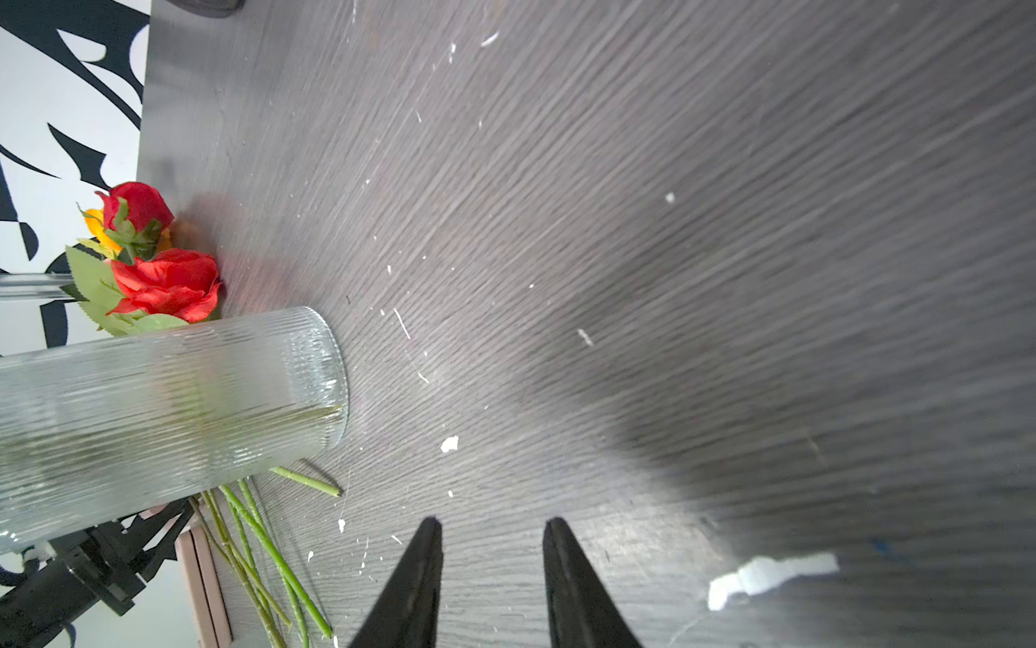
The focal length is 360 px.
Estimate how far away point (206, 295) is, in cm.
32.2
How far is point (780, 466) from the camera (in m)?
0.084
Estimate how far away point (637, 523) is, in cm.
10.8
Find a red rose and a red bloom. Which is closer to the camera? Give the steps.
Red rose: at (170, 284), depth ~ 30.6 cm
Red bloom: at (145, 203), depth ~ 36.7 cm
Depths: 30.6 < 36.7
Answer: red rose
